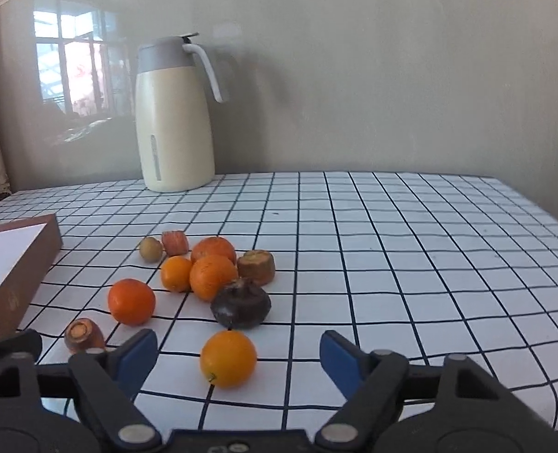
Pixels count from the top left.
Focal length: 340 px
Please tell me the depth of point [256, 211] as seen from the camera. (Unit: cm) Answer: about 48 cm
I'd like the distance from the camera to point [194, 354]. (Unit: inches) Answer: about 9 in
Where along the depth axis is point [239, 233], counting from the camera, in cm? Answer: about 42 cm
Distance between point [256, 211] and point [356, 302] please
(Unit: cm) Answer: about 24 cm
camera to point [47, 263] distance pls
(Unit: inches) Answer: about 14 in
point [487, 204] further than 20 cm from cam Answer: yep
